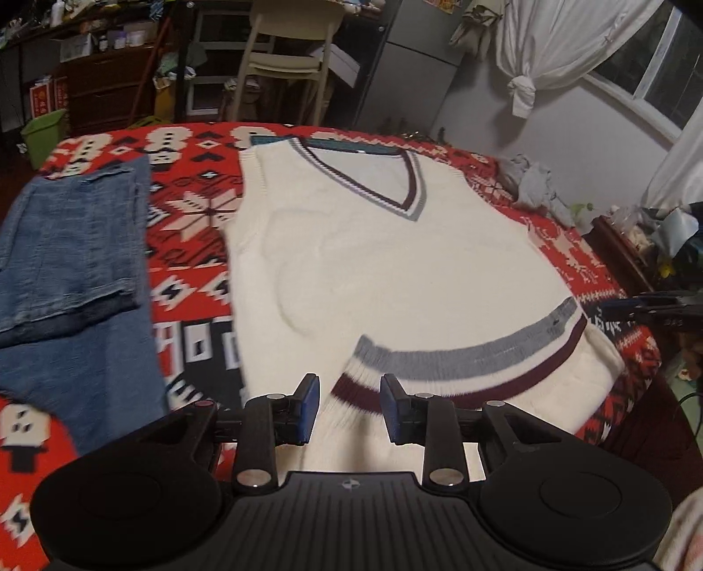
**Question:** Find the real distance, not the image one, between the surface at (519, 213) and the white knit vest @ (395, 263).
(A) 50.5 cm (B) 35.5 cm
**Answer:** B

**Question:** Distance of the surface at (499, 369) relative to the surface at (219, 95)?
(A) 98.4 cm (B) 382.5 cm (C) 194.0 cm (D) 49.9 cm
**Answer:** C

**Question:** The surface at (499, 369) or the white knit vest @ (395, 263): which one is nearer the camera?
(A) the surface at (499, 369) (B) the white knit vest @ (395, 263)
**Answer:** A

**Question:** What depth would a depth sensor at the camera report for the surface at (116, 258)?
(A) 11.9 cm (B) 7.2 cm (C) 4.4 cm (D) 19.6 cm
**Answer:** D

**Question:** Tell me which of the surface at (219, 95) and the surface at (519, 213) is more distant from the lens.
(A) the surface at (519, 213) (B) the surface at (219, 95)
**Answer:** B

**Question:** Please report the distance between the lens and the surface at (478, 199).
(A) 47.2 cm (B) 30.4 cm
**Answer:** A

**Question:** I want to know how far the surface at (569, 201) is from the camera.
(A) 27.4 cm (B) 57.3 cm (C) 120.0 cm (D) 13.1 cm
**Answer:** C

